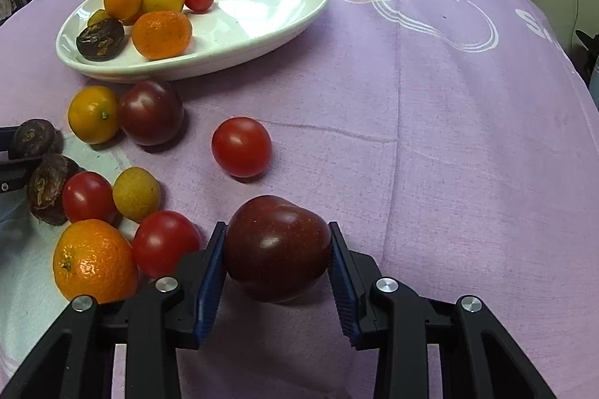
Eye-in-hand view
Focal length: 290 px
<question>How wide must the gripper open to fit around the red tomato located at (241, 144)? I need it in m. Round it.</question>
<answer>0.03 m</answer>
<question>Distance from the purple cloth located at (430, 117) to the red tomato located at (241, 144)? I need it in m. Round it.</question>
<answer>0.13 m</answer>
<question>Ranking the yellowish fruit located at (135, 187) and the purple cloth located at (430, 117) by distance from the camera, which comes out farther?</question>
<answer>the purple cloth</answer>
